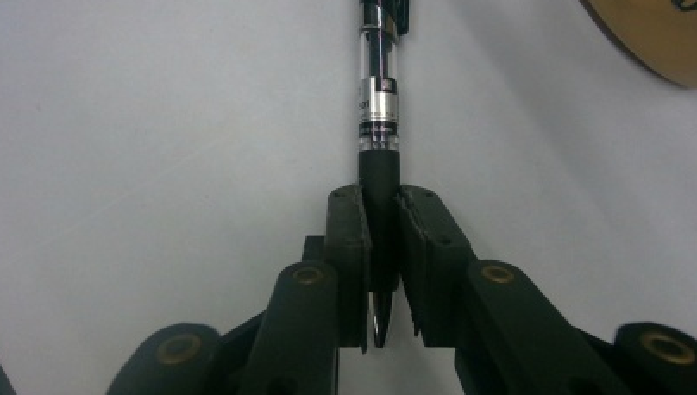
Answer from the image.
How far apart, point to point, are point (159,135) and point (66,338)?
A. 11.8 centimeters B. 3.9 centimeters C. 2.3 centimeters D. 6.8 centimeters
D
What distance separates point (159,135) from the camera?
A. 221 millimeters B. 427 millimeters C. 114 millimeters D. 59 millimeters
C
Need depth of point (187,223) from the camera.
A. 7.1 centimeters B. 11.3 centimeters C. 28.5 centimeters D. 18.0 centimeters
B
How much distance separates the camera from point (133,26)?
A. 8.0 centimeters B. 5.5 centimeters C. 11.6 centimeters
C
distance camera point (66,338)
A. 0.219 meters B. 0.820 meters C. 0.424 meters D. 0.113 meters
D
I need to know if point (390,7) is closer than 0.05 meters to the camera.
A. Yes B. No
B
